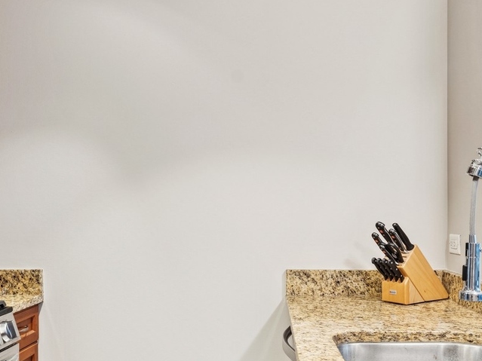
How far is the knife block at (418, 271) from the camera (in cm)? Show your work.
Edges: (381, 292), (447, 292)
Physical size ~ 25.6 cm
Size in pixels = 447 - 381 = 66 px
Focal length ~ 540 px
Distance = focal length * physical size / size in pixels = 540 * 25.6 / 66 = 209.5 cm
